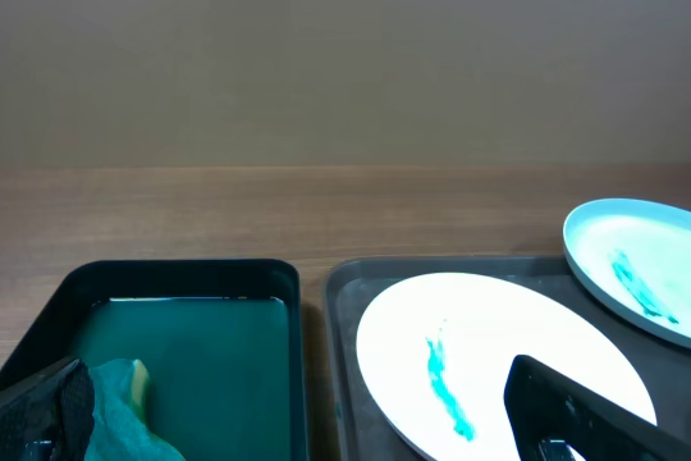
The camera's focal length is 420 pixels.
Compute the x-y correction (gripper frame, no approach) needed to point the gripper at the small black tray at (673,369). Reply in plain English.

The alignment correction needed for the small black tray at (673,369) in the tool frame is 277 millimetres right and 153 millimetres down.

